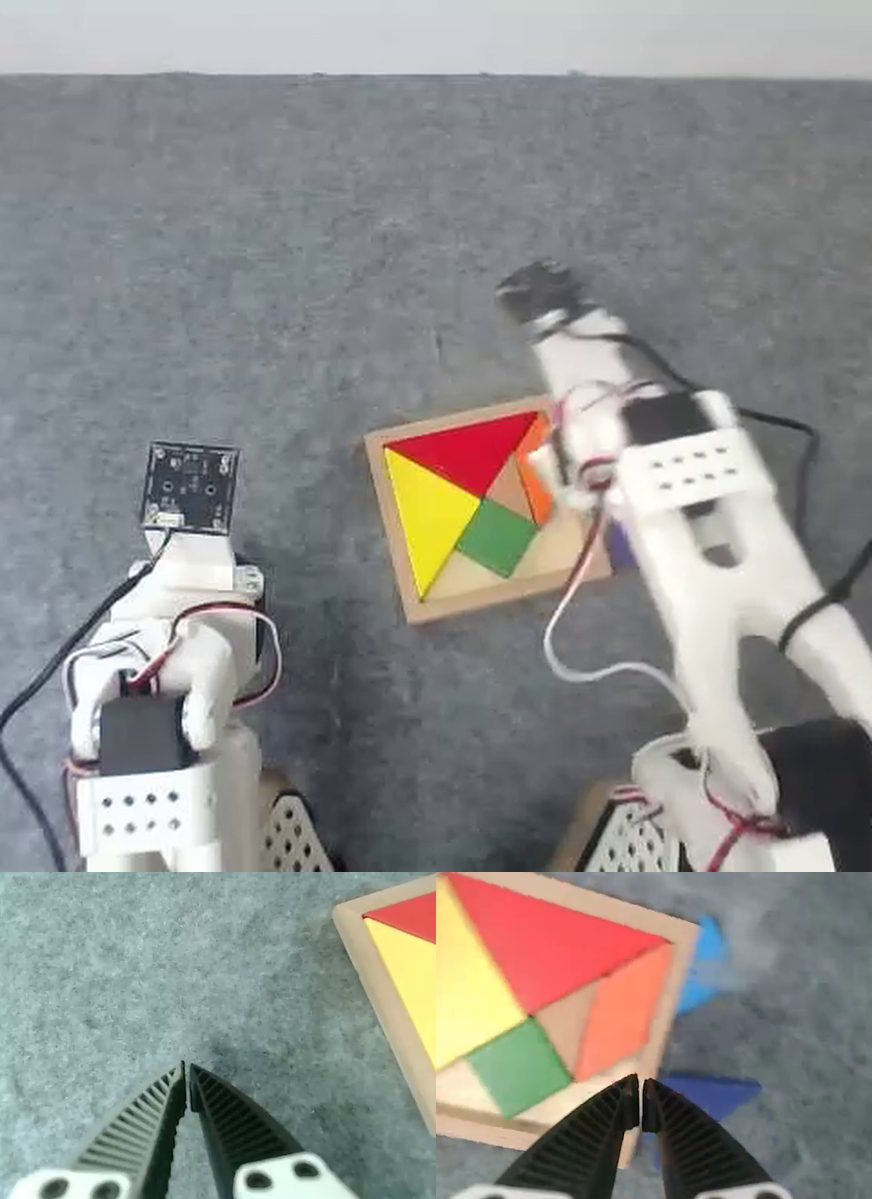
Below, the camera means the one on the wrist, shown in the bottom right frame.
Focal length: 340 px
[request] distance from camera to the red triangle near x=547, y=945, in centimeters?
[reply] Roughly 15.0 centimeters.
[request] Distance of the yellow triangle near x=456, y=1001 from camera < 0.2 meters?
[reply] Yes.
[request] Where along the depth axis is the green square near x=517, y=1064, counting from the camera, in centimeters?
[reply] Roughly 15.5 centimeters.
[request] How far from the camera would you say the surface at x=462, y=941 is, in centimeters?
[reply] Roughly 14.7 centimeters.
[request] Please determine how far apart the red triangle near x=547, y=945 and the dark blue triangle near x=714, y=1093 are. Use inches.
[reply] Roughly 4.1 inches.
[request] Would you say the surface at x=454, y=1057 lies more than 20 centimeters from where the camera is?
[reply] No.
